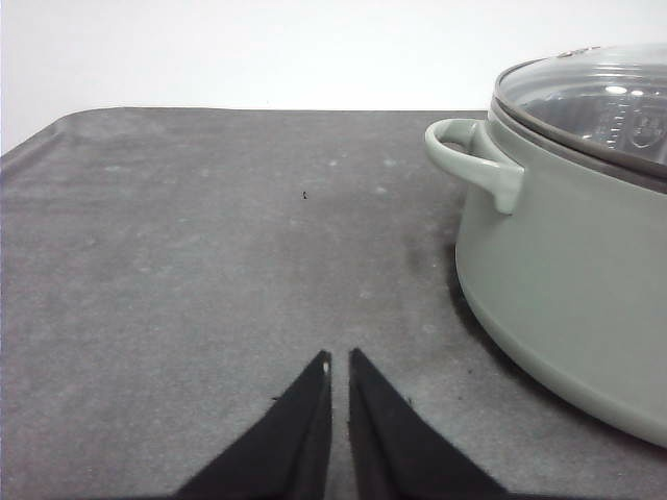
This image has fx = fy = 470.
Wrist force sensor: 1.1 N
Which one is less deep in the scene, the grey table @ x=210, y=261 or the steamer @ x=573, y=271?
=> The steamer
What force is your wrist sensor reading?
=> My wrist force sensor is reading 1.1 N.
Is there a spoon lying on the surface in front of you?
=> No, there isn't.
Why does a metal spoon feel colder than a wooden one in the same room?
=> Metal conducts heat away from your hand faster than wood does, so it feels colder even at the same temperature.
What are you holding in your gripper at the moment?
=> I'm not holding anything; there is only empty tabletop around my gripper's tips.
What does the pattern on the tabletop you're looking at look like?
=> It is a mottled dark grey, with faint lighter and darker speckles.
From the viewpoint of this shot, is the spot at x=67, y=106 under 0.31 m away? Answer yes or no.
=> No
